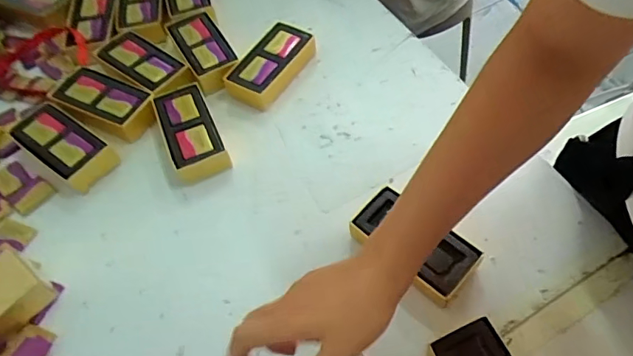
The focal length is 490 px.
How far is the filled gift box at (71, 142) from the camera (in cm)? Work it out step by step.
Edge pixels: (22, 119), (100, 179)
True size ≈ 10.9 cm
Size in the image = √((100 − 22)² + (179 − 119)²) = 98 px
Depth = focal length × true size ÷ size in the image = 490 × 10.9 ÷ 98 = 54.5 cm
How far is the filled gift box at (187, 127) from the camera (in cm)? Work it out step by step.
Edge pixels: (175, 89), (206, 178)
True size ≈ 10.5 cm
Size in the image = √((206 − 175)² + (178 − 89)²) = 94 px
Depth = focal length × true size ÷ size in the image = 490 × 10.5 ÷ 94 = 54.7 cm
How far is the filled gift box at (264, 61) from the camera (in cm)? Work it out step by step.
Edge pixels: (303, 30), (238, 100)
True size ≈ 11.7 cm
Size in the image = √((303 − 238)² + (100 − 30)²) = 96 px
Depth = focal length × true size ÷ size in the image = 490 × 11.7 ÷ 96 = 59.7 cm
